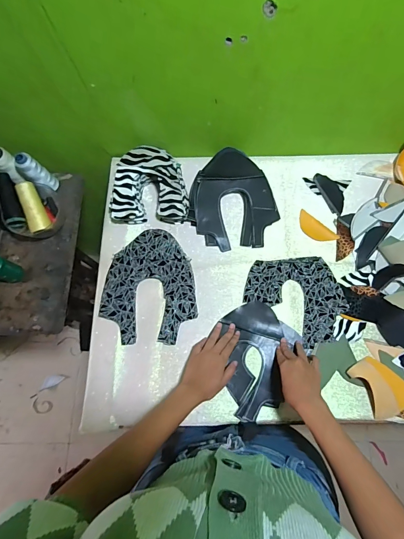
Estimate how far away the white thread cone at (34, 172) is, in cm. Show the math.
Endpoints: (14, 156), (56, 191)
Real span ≈ 12.4 cm
Span in the image = √((56 − 14)² + (191 − 156)²) = 55 px
Focal length ≈ 310 px
Distance from the camera = focal length × real span ÷ span in the image = 310 × 12.4 ÷ 55 = 69.9 cm
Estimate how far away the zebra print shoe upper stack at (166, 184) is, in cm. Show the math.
Endpoints: (109, 200), (189, 200)
Real span ≈ 18.2 cm
Span in the image = 189 − 109 = 80 px
Distance from the camera = focal length × real span ÷ span in the image = 310 × 18.2 ÷ 80 = 70.5 cm
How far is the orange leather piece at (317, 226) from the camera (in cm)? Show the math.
Endpoints: (300, 210), (338, 239)
Real span ≈ 10.9 cm
Span in the image = √((338 − 300)² + (239 − 210)²) = 48 px
Distance from the camera = focal length × real span ÷ span in the image = 310 × 10.9 ÷ 48 = 70.4 cm
